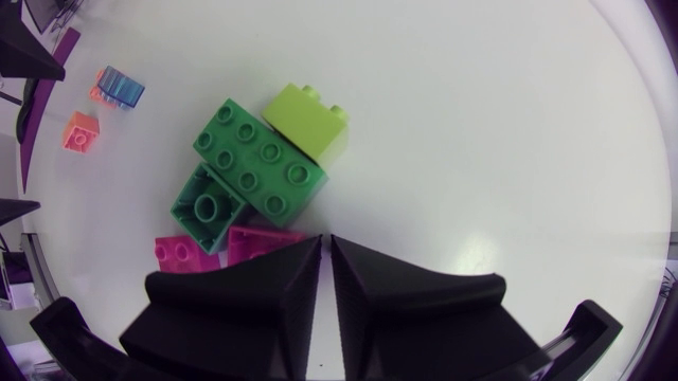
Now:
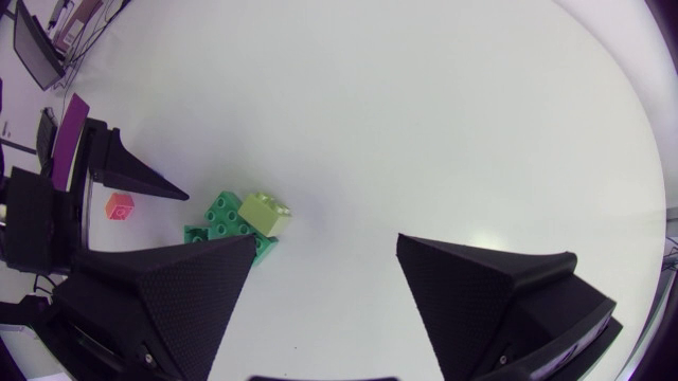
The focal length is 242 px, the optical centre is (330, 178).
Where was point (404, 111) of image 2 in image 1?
[493, 42]
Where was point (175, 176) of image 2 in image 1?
[160, 85]
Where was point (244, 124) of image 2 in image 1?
[280, 17]
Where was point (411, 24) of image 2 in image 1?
out of view
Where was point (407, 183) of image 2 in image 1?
[506, 123]
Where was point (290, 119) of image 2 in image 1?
[352, 17]
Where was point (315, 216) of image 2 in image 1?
[386, 147]
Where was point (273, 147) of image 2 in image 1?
[324, 45]
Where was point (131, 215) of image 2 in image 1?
[95, 145]
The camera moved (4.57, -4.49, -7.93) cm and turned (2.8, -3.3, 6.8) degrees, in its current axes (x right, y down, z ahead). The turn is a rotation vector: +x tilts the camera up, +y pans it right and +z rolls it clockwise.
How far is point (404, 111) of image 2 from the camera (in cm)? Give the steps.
In image 1: (493, 42)
Lens distortion: too large to triangulate
Depth ≈ 19.9 cm
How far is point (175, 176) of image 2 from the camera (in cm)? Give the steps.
In image 1: (160, 85)
Lens distortion: too large to triangulate
Depth ≈ 22.6 cm
